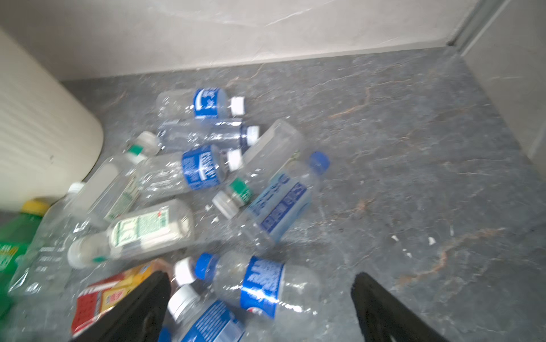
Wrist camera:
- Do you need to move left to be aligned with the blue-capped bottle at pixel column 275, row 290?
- no
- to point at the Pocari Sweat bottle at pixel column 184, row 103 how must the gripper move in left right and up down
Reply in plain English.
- Move the gripper 135 millimeters to the left and 33 millimeters up.
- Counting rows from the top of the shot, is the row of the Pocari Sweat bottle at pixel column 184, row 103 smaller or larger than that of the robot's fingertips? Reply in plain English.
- The row number is smaller for the Pocari Sweat bottle at pixel column 184, row 103.
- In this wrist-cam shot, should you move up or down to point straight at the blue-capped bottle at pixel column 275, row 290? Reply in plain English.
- Shift down, then it points at the blue-capped bottle at pixel column 275, row 290.
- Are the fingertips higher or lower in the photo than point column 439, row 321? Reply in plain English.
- In the photo, the fingertips appear higher than point column 439, row 321.
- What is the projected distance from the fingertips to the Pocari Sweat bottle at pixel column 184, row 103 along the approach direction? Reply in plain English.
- About 303 millimeters.
